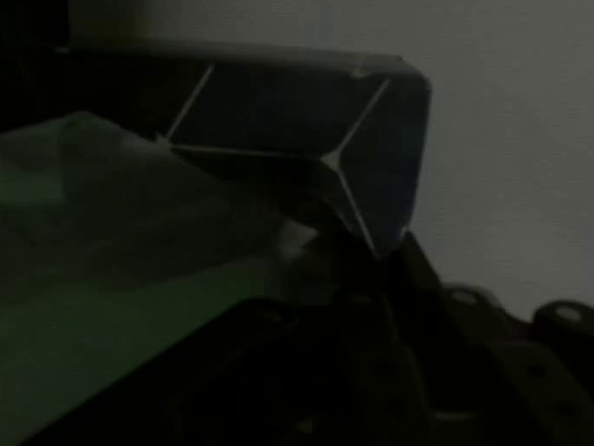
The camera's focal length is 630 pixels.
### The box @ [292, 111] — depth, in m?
0.143 m.

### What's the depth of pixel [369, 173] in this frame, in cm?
I'd estimate 14.4 cm.

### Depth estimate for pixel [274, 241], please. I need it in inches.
Approximately 6.0 in.

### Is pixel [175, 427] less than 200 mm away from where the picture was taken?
yes

